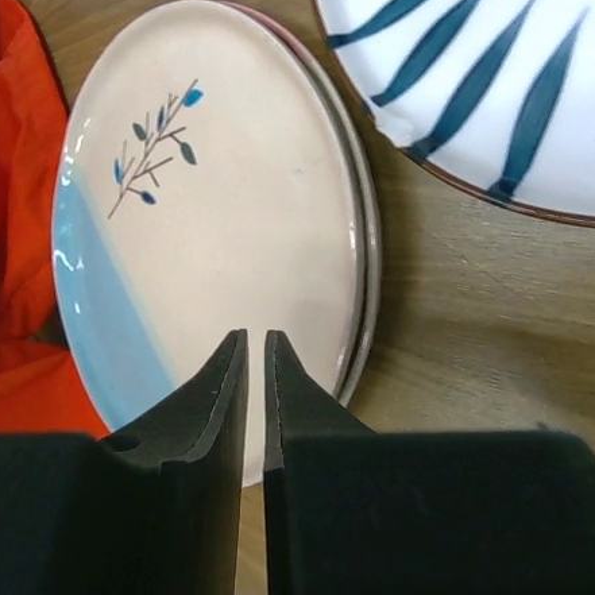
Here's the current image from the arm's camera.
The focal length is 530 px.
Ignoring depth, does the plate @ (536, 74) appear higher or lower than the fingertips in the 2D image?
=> higher
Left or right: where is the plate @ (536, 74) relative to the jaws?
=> right
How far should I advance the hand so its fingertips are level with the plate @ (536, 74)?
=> approx. 4.8 cm
